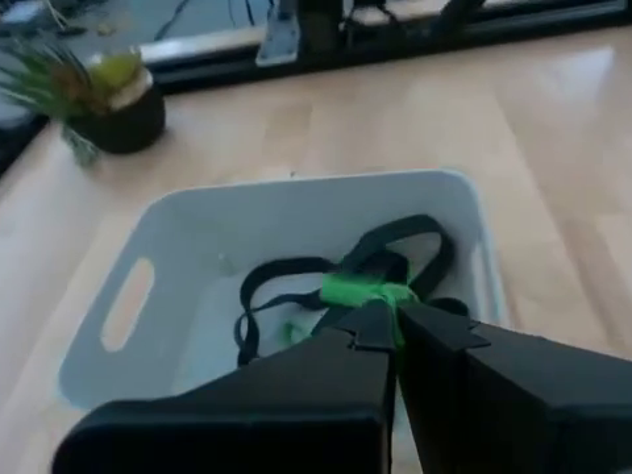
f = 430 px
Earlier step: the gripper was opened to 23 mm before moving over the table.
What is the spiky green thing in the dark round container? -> A potted plant
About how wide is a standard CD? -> A standard CD is about 12 centimetres across.
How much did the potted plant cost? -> I can't tell the plant's price from a photo.
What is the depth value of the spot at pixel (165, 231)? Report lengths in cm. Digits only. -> 26.8
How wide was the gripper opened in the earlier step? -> The gripper was opened to 23 mm.
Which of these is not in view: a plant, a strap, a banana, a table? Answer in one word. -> Banana
